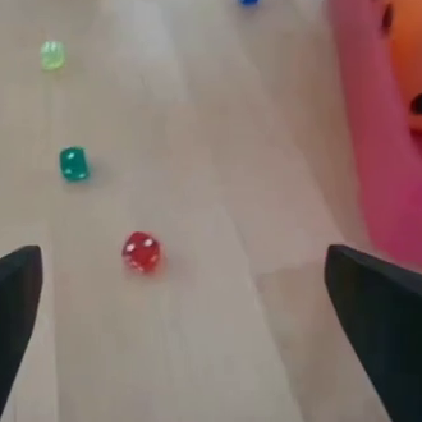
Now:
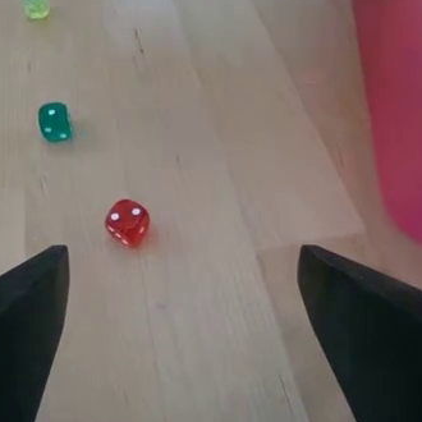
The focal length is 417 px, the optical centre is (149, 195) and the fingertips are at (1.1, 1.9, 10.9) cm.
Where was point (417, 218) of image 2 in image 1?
[393, 241]
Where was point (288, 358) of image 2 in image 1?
[284, 368]
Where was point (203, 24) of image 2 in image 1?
[202, 70]
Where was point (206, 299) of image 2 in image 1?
[212, 319]
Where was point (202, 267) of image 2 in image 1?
[208, 291]
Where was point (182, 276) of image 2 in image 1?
[191, 299]
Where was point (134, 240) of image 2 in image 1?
[147, 268]
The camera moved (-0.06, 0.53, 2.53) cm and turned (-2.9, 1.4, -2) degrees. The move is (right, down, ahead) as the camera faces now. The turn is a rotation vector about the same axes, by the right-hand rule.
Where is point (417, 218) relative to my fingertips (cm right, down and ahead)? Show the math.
Match in image 1: (393, 241)
Lens distortion: small
Without the rotation = (393, 241) rotated by (2.9, -1.4, 2) degrees = (377, 227)
Shift in x = 377 - 417 = -40 px
Pixels from centre = 377 - 149 = 228 px
Depth = (focal length * move right - pixels from centre * move ahead) / shift = (417 * (-0.06) - 228 * 2.53) / (-40) = (-25.02 - 576.84) / (-40) = -601.86 / (-40) = 15.0 cm
Right of the camera = (x - centre x) * depth / focal length = (417 - 149) * 15.0 / 417 = 9.6 cm
Down from the camera = (y - centre y) * depth / focal length = (218 - 195) * 15.0 / 417 = 0.8 cm
From the fingertips = (right, down, depth) - fingertips = (9.6, 0.8, 15.0) - (1.1, 1.9, 10.9) = (8.5, -1.1, 4.1) cm
Between the fingers? no
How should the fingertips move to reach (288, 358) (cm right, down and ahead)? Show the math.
Match in image 1: (284, 368)
Lens distortion: small
Without the rotation = (284, 368) rotated by (2.9, -1.4, 2) degrees = (265, 347)
Shift in x = 265 - 288 = -23 px
Pixels from centre = 265 - 149 = 116 px
Depth = (focal length * move right - pixels from centre * move ahead) / shift = (417 * (-0.06) - 116 * 2.53) / (-23) = (-25.02 - 293.48) / (-23) = -318.5 / (-23) = 13.8 cm
Right of the camera = (x - centre x) * depth / focal length = (288 - 149) * 13.8 / 417 = 4.6 cm
Down from the camera = (y - centre y) * depth / focal length = (358 - 195) * 13.8 / 417 = 5.4 cm
From the fingertips = (right, down, depth) - fingertips = (4.6, 5.4, 13.8) - (1.1, 1.9, 10.9) = (3.5, 3.5, 2.9) cm
Between the fingers? no
